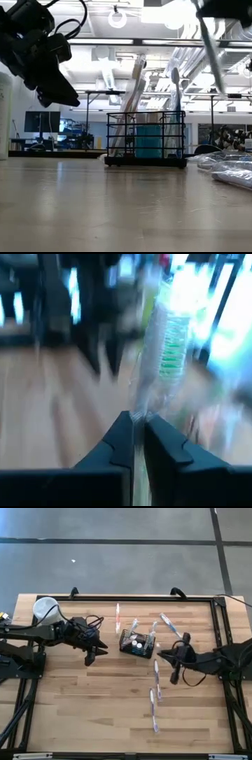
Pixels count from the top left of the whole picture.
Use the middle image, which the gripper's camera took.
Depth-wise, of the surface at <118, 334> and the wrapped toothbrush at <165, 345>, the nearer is the wrapped toothbrush at <165, 345>.
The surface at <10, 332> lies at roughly 60 cm from the camera.
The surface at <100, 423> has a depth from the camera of 42 cm.
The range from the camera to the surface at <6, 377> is 49 cm.
